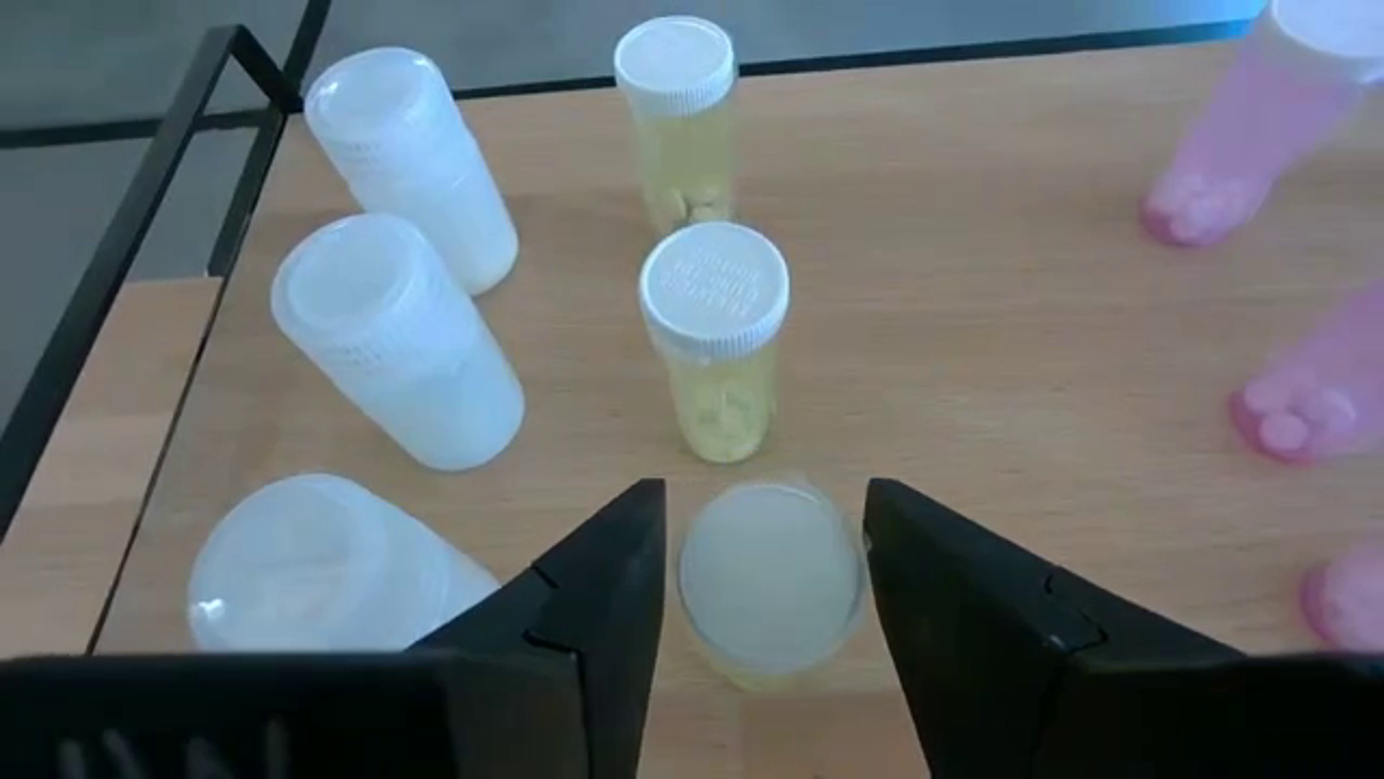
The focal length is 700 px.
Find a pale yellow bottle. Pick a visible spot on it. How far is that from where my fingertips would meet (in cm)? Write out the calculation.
Where the fingertips would meet: pixel (763, 518), depth ≈ 11.0 cm
Pale yellow bottle: pixel (762, 583), depth ≈ 9.7 cm
Forward = object depth − fingertip depth = 9.7 − 11.0 = -1.3 cm
Right of the fingertips ≈ -0.1 cm
Down from the fingertips ≈ 0.7 cm
Straight-line distance = √(forward² + right² + down²) = √((-1.3)² + (-0.1)² + 0.7²) = 1.5 cm
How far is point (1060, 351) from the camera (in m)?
0.183
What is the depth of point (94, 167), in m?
1.778
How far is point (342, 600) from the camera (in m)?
0.102
